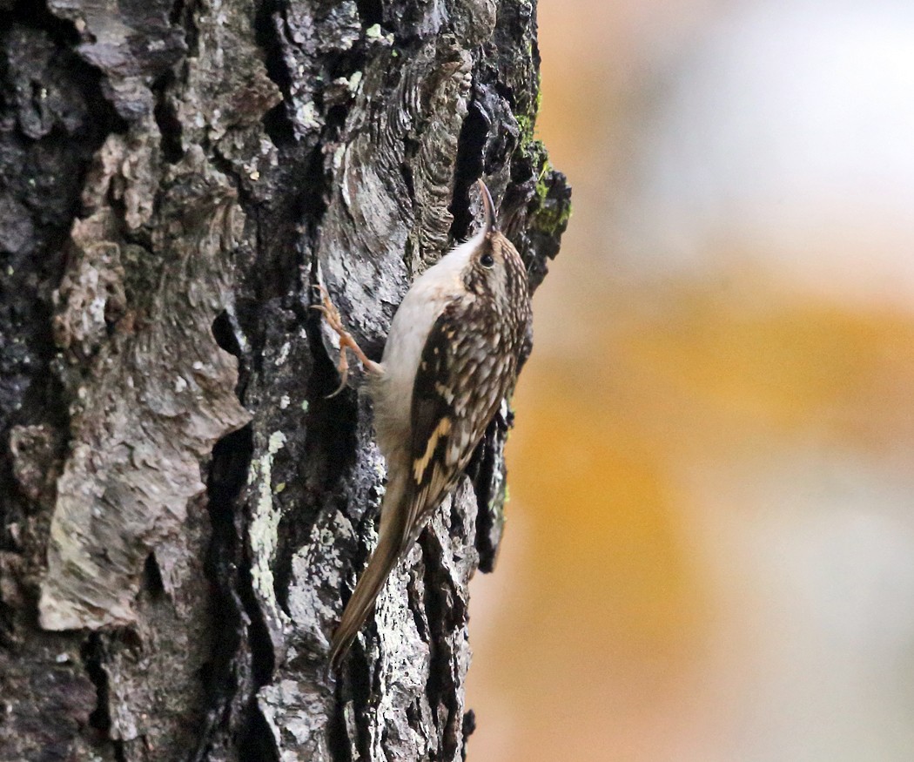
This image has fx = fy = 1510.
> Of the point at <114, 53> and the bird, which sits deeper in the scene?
the bird
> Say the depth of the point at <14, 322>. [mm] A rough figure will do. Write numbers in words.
two hundred seventy-one millimetres
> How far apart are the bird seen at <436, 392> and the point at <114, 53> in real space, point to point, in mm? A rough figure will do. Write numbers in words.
one hundred thirty-six millimetres
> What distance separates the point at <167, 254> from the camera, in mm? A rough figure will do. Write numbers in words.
two hundred eighty-five millimetres
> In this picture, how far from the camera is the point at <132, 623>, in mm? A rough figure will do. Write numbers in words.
two hundred eighty-two millimetres
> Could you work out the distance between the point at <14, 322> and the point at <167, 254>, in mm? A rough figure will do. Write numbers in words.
thirty-two millimetres
